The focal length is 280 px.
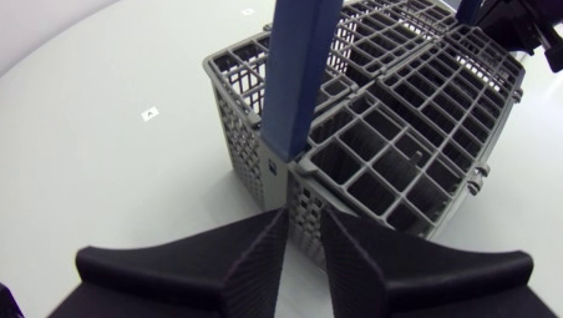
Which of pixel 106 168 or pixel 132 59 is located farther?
pixel 132 59

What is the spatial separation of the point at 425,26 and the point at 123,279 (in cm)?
23.3

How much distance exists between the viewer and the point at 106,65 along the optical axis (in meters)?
0.332

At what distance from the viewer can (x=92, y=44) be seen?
36.4cm

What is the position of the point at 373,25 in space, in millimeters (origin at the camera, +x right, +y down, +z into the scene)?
(65, -96, 179)

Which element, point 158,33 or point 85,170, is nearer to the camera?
point 85,170

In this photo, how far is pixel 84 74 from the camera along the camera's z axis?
1.065ft

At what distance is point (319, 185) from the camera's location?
120mm

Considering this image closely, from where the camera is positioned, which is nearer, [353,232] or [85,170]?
[353,232]

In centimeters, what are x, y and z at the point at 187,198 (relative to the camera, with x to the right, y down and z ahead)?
(-8.2, 3.5, 23.4)

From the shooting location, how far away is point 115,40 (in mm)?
366

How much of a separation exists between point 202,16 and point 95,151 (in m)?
0.266

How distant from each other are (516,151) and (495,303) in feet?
1.146

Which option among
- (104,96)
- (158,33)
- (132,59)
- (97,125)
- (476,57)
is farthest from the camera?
(158,33)

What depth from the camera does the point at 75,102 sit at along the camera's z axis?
29.4cm

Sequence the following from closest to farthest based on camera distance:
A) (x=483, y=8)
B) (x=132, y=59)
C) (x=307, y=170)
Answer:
1. (x=307, y=170)
2. (x=483, y=8)
3. (x=132, y=59)

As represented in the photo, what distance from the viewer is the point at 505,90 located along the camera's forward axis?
14.8 centimetres

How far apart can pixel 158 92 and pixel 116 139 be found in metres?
0.074

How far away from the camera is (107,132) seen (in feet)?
0.885

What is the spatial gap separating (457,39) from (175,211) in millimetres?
275

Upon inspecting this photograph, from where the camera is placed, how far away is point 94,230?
0.695ft

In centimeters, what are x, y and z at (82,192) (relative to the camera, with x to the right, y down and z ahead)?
(-19.9, 3.6, 23.1)

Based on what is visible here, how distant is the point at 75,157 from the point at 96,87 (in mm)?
109
